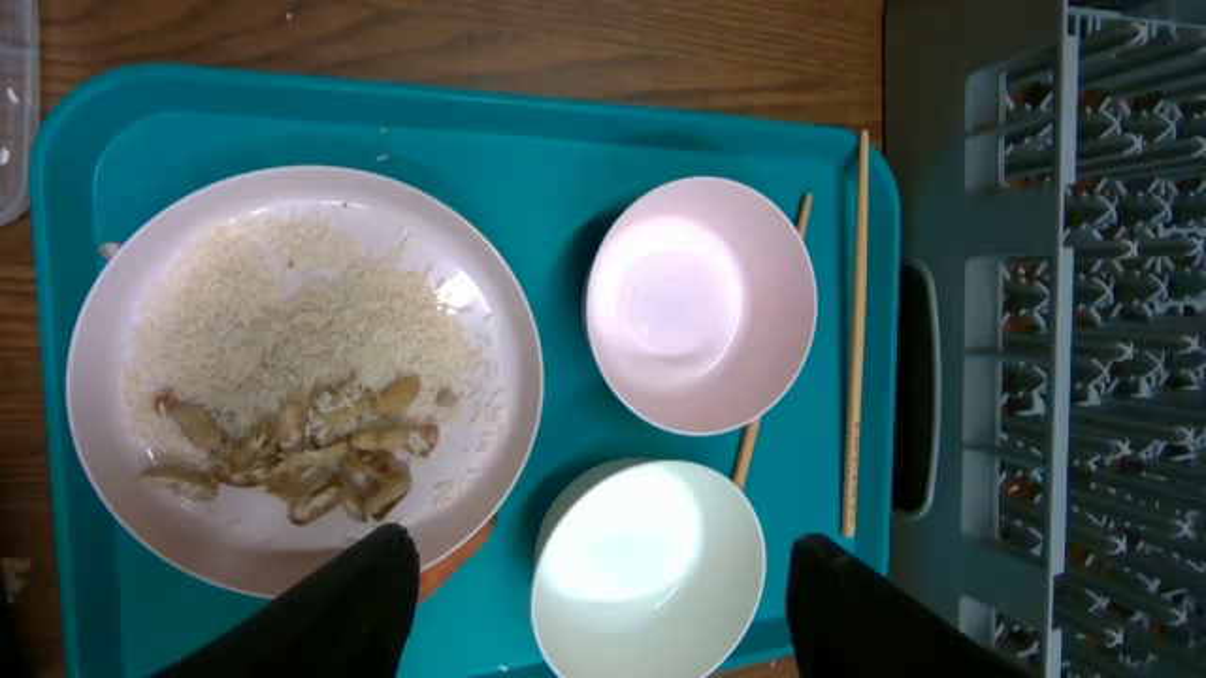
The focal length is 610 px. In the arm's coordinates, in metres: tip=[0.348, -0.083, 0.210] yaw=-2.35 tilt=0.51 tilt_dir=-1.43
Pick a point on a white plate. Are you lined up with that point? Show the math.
White plate: pixel (228, 537)
Where the gripper would land: (462, 386)
Offset right in the picture ≈ -0.101 m
Offset up in the picture ≈ -0.063 m
Picture right, in the arm's axes = (cos(yaw), sin(yaw)) = (cos(-2.35), sin(-2.35)) = (-0.703, -0.711)
Picture up, in the arm's axes = (-sin(yaw), cos(yaw)) = (0.711, -0.703)
Move = offset right * picture right + offset up * picture up = -0.101 * (-0.703, -0.711) + (-0.063) * (0.711, -0.703) = (0.026, 0.116) m
Target = tip + move = (0.348, -0.083) + (0.026, 0.116) = (0.374, 0.033) m
Length of the move = sqrt(0.026^2 + 0.116^2) = 0.119 m
Lined up (within 0.02 m)? 0.119 >= 0.02, so no
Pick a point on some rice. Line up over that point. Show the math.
Rice: pixel (283, 317)
Where the gripper would land: (462, 386)
Offset right in the picture ≈ -0.076 m
Offset up in the picture ≈ 0.033 m
Picture right, in the arm's axes = (cos(yaw), sin(yaw)) = (cos(-2.35), sin(-2.35)) = (-0.703, -0.711)
Picture up, in the arm's axes = (-sin(yaw), cos(yaw)) = (0.711, -0.703)
Move = offset right * picture right + offset up * picture up = -0.076 * (-0.703, -0.711) + 0.033 * (0.711, -0.703) = (0.077, 0.031) m
Target = tip + move = (0.348, -0.083) + (0.077, 0.031) = (0.425, -0.052) m
Length of the move = sqrt(0.077^2 + 0.031^2) = 0.083 m
Lined up before moving (within 0.02 m)? 0.083 >= 0.02, so no
